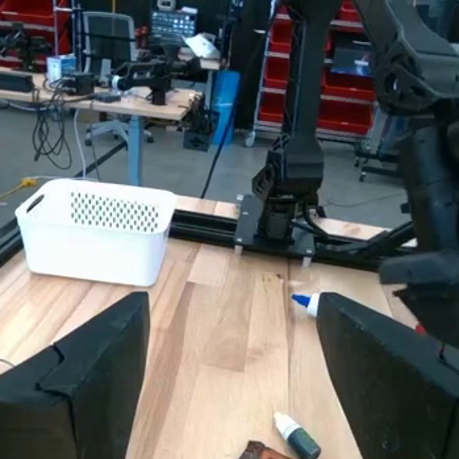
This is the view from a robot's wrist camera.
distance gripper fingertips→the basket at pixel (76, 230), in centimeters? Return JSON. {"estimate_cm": 44.5}
